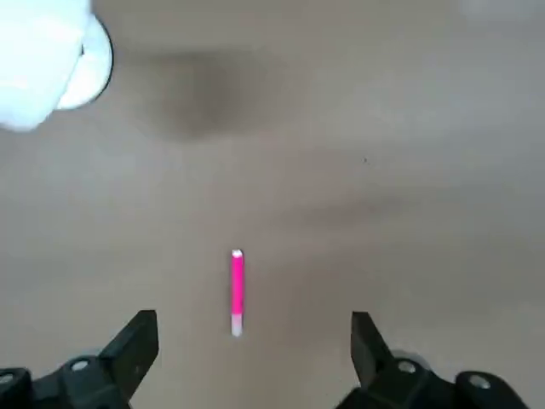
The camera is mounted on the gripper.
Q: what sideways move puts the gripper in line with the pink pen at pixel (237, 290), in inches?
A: left: 2.1 in
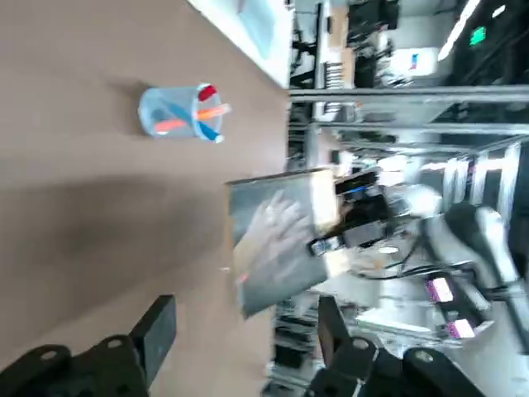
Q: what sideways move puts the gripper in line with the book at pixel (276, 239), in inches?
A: right: 0.7 in
